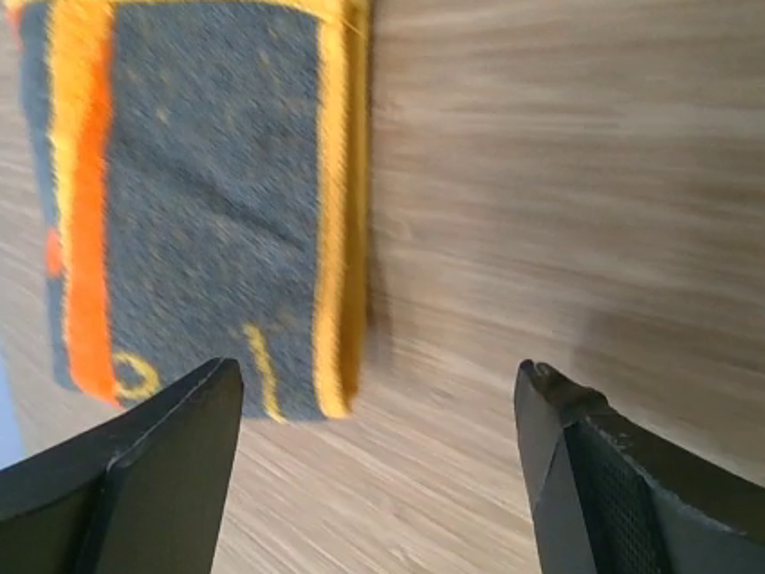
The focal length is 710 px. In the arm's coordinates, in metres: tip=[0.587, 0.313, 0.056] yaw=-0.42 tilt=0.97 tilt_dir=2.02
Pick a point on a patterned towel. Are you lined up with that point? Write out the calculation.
Patterned towel: at (195, 53)
Where the gripper would land if lowered vertically: (477, 334)
Gap right in the image: about -0.064 m
Gap up in the image: about 0.065 m
Image right, in the arm's axes = (cos(yaw), sin(yaw)) = (cos(-0.42), sin(-0.42)) = (0.913, -0.408)
Image up, in the arm's axes = (-sin(yaw), cos(yaw)) = (0.408, 0.913)
Move = gap right * image right + gap up * image up = -0.064 * (0.913, -0.408) + 0.065 * (0.408, 0.913) = (-0.032, 0.085) m
New position = tip + move = (0.587, 0.313) + (-0.032, 0.085) = (0.555, 0.398) m
Length of the move = sqrt((-0.032)^2 + 0.085^2) = 0.091 m
Lined up (within 0.02 m)? 0.091 >= 0.02, so no
